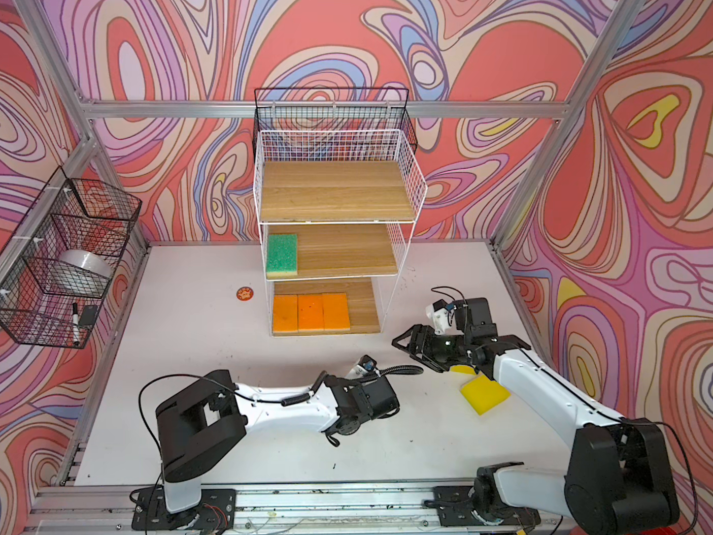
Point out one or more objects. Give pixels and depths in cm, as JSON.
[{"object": "green sponge", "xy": [282, 251], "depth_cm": 84.6}, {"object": "pale yellow sponge orange underside", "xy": [336, 315], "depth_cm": 102.4}, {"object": "white wire wooden shelf rack", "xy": [350, 200], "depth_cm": 74.0}, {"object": "silver tape roll", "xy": [85, 267], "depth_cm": 71.5}]
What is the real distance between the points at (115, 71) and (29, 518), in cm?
96.9
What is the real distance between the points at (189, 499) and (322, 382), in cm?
29.3
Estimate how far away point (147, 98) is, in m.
0.92
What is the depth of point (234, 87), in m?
0.91
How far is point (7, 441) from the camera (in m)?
0.69
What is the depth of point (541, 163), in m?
1.04
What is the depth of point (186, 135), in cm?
99.4
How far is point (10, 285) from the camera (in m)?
0.66
